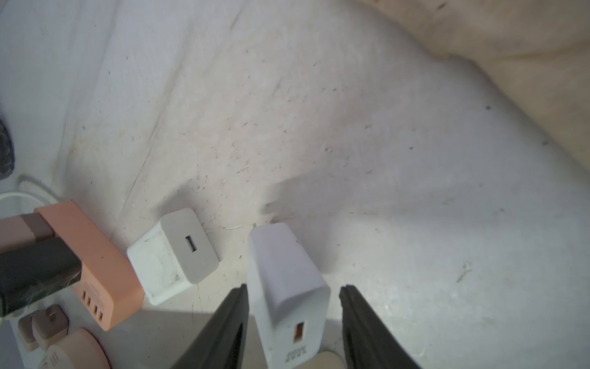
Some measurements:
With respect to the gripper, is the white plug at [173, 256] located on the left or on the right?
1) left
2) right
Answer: 1)
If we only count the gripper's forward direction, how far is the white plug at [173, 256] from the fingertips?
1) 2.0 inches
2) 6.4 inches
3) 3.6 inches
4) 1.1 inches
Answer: 1)
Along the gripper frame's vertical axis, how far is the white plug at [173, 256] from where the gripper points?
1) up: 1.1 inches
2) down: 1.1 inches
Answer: 2)
